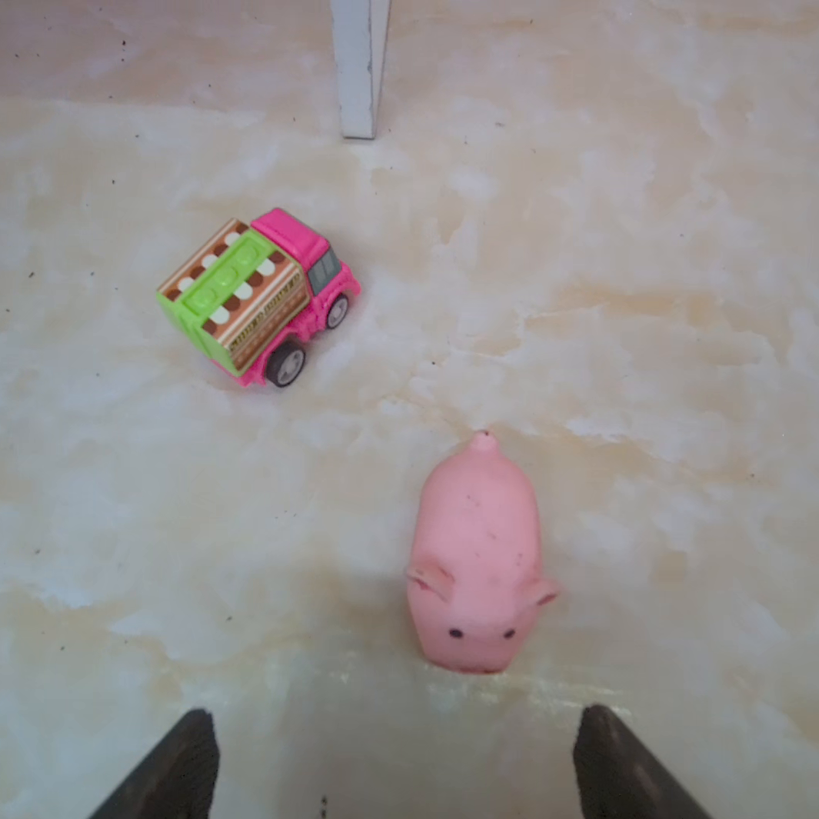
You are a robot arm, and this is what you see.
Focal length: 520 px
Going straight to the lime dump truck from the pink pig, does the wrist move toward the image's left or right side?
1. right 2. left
2. left

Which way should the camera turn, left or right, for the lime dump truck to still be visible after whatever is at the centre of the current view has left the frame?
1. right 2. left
2. left

